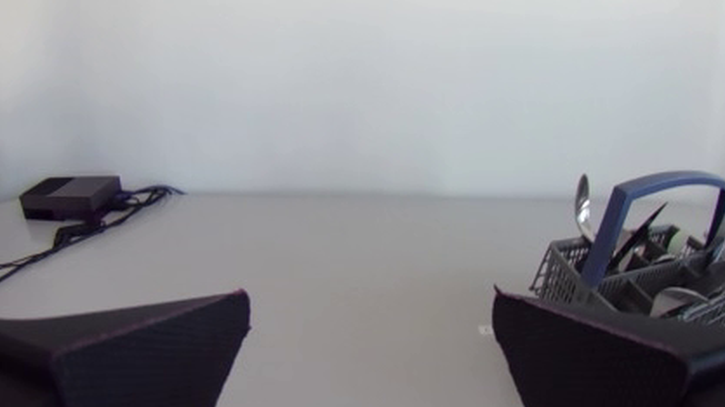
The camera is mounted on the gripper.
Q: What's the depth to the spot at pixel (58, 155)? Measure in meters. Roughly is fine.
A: 0.76 meters.
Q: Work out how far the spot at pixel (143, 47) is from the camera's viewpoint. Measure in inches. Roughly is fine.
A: 26 inches.
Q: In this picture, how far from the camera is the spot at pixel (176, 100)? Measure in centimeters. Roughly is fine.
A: 71 centimeters.
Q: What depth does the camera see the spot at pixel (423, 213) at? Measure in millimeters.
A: 711 millimeters.
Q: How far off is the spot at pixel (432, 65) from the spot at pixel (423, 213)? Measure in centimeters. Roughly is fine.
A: 27 centimeters.
